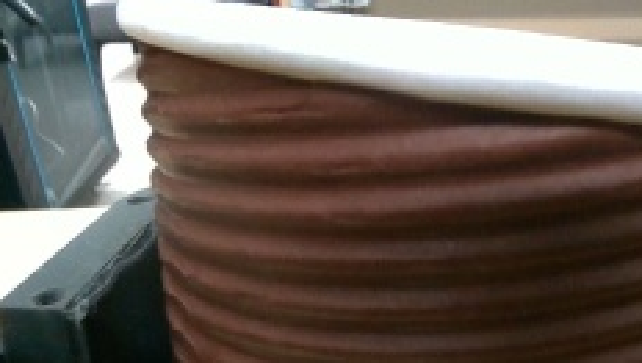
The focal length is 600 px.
The depth of pixel (56, 106) is 170 centimetres.
The camera's distance to pixel (15, 242) comes out to 33 centimetres.
Of the pair pixel (4, 234) and pixel (460, 184), the one farther out is pixel (4, 234).
The distance from the camera to pixel (499, 15) is 132 centimetres.
Seen from the camera, pixel (48, 250) lies at a depth of 32 centimetres.
The estimated depth of pixel (56, 65) from the camera is 172 centimetres.
